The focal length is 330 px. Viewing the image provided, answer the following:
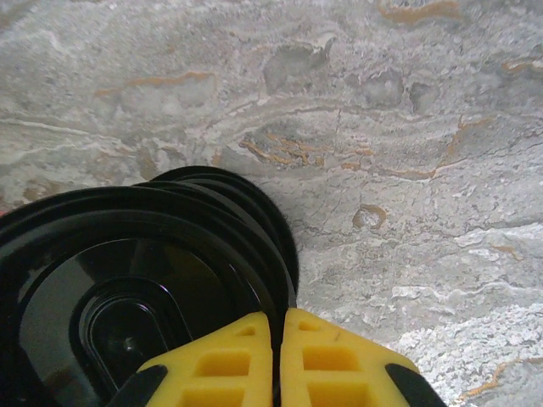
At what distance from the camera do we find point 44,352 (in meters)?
0.098

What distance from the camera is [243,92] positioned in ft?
0.523

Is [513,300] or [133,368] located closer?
[133,368]

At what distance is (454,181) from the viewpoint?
14.2cm

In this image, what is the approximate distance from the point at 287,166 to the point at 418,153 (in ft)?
0.192

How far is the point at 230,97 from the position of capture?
0.161 metres

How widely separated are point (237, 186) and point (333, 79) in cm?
6.6

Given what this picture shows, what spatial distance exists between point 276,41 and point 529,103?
0.112 meters

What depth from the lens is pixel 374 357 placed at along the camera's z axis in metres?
0.066

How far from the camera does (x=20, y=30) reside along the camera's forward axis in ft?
0.603

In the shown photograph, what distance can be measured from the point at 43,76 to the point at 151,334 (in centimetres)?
16.2

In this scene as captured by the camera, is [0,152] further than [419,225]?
Yes

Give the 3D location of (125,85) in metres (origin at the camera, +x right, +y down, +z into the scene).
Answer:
(-0.077, -0.062, 0.172)

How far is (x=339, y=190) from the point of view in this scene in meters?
0.151

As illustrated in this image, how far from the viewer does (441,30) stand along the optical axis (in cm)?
14.2

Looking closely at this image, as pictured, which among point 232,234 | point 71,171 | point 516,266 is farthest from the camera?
point 71,171

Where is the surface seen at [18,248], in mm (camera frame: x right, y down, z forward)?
(-61, 11, 78)

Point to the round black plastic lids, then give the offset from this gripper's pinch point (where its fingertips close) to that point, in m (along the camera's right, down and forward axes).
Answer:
(144, 280), offset (-0.040, -0.012, 0.007)
